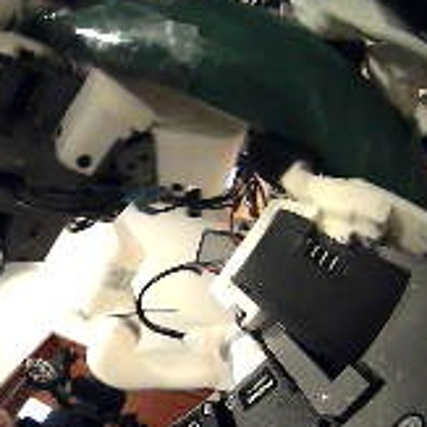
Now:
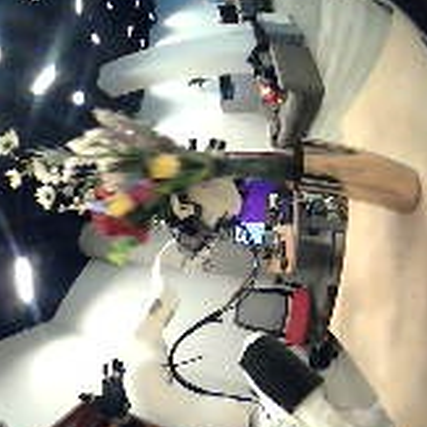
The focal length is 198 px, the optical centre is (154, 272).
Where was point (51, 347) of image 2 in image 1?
[9, 285]
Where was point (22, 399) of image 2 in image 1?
out of view
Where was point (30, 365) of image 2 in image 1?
out of view
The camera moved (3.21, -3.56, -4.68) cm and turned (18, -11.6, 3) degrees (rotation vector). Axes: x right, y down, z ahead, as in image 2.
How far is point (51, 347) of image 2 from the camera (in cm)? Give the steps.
In image 1: (9, 285)
Lens distortion: too large to triangulate
Depth ≈ 242.6 cm
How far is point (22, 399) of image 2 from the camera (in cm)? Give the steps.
In image 1: out of view, so can't triangulate
Depth ≈ 151.3 cm
